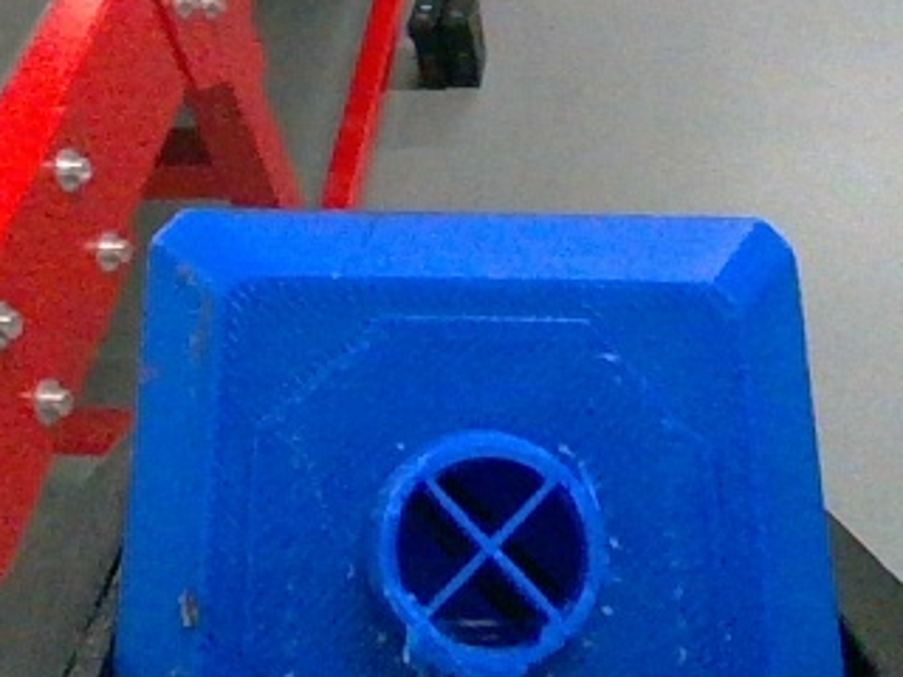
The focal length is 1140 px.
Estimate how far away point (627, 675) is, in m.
0.07
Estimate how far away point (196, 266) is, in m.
0.07
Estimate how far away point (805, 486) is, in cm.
6.8
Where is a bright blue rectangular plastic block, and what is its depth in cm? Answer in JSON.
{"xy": [475, 520], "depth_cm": 6.8}
